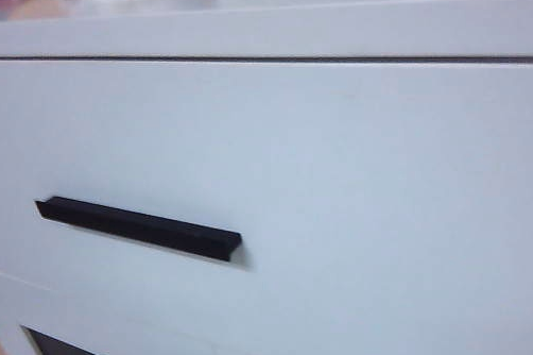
How far does the camera sit from the horizontal black handle seen at <190, 238>? Give it in m. Return JSON. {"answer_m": 0.255}
how wide the horizontal black handle seen at <190, 238> is? Give it in m. Return JSON. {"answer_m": 0.015}
